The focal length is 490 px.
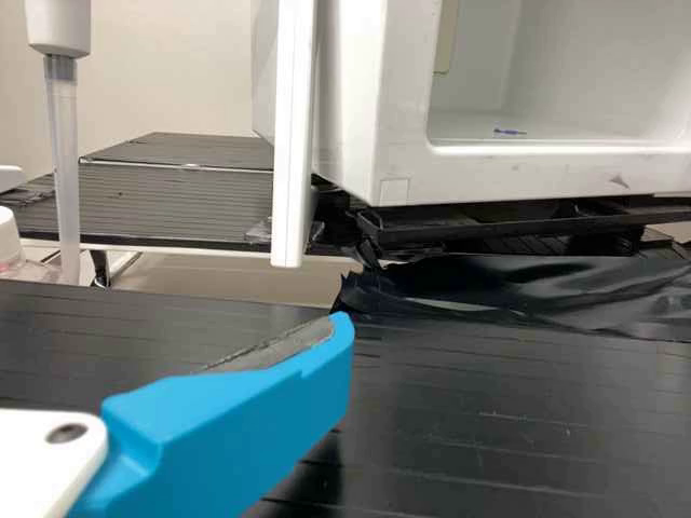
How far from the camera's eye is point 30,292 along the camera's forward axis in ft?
0.96

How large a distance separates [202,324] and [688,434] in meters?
0.23

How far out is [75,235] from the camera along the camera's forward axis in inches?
12.66

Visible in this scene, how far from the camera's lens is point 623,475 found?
17.9cm

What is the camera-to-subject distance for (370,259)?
13.80 inches

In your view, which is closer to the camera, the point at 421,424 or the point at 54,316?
the point at 421,424

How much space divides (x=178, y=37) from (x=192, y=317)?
0.99 meters

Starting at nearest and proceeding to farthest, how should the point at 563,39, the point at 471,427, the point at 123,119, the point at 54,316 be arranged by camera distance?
the point at 471,427, the point at 54,316, the point at 563,39, the point at 123,119

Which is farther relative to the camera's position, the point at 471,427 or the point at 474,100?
the point at 474,100

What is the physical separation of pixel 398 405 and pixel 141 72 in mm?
1124

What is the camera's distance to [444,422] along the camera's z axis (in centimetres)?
20.0

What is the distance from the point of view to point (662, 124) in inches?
17.16

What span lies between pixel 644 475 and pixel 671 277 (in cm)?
21.4

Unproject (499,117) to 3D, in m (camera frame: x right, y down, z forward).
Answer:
(0.181, -0.166, 0.575)

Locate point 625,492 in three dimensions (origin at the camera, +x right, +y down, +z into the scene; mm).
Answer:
(99, 83, 172)

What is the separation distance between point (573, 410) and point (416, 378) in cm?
6.8

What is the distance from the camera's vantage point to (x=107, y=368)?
22.8cm

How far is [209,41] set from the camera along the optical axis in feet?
3.51

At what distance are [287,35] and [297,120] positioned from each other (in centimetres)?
4.6

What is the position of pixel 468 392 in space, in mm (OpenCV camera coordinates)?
(55, 60, 219)

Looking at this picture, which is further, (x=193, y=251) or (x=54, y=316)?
(x=193, y=251)

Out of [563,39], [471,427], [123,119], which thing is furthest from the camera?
[123,119]

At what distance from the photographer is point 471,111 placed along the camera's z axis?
607 millimetres
